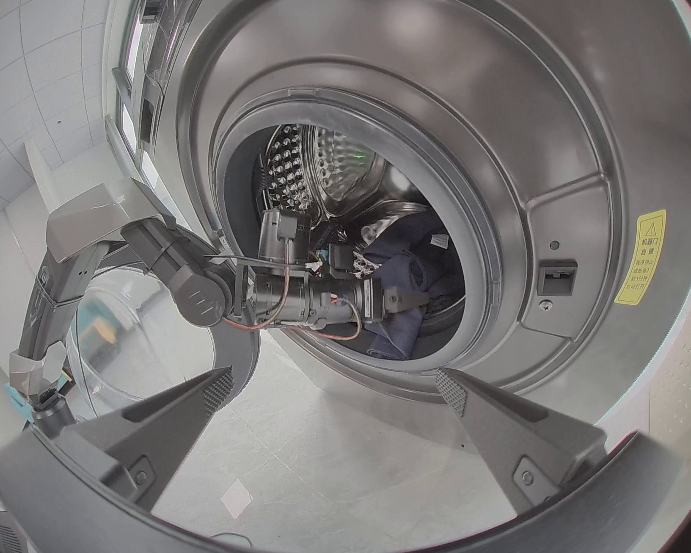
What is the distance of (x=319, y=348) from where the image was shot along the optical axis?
380mm

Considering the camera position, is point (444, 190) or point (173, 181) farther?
point (173, 181)

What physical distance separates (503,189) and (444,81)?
0.056 meters

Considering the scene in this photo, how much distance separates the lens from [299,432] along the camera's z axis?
0.537 meters

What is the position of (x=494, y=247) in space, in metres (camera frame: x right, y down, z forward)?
(0.081, -0.015, 0.107)

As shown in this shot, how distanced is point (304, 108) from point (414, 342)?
26.0 centimetres

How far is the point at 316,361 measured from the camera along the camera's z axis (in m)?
0.434

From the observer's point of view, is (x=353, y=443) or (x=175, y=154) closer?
(x=175, y=154)

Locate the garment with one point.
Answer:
(413, 274)

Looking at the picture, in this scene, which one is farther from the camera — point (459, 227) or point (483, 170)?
point (459, 227)

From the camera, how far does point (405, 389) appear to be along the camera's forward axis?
297 mm

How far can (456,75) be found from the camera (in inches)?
2.54

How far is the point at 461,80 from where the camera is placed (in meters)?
0.065

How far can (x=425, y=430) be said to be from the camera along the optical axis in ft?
1.216

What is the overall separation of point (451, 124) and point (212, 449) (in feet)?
3.067

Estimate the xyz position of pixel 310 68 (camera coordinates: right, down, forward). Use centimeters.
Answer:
(-1.8, -11.5, 9.1)

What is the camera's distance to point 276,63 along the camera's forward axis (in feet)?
0.310

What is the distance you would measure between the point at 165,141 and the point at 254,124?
0.205 metres
